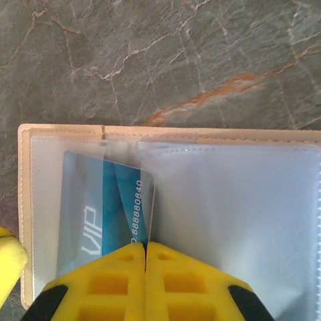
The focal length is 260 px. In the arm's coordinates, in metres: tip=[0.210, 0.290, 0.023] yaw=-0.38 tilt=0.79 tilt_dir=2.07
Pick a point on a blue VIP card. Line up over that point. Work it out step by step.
Blue VIP card: at (91, 201)
Spot straight below the gripper: (157, 252)
Offset right in the image ≈ -0.034 m
Offset up in the image ≈ 0.017 m
Image right, in the arm's axes = (cos(yaw), sin(yaw)) = (cos(-0.38), sin(-0.38)) = (0.929, -0.371)
Image up, in the arm's axes = (-sin(yaw), cos(yaw)) = (0.371, 0.929)
Move = offset right × image right + offset up × image up = -0.034 × (0.929, -0.371) + 0.017 × (0.371, 0.929) = (-0.025, 0.028) m
Target = tip + move = (0.210, 0.290) + (-0.025, 0.028) = (0.185, 0.318) m
Distance to move = √((-0.025)² + 0.028²) = 0.038 m
Lined up already (within 0.02 m)? 0.038 ≥ 0.02, so no
